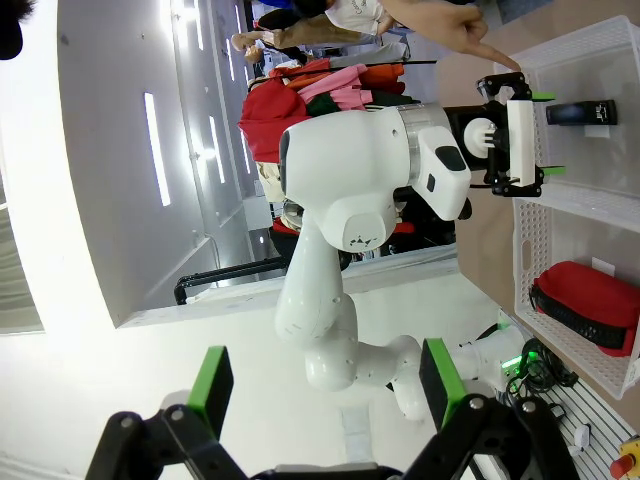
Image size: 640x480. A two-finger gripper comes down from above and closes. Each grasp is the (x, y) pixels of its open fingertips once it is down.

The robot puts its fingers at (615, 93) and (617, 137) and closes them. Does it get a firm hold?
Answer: No

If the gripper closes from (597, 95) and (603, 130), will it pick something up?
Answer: Yes

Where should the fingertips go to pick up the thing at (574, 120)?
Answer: [[582, 95], [586, 132]]

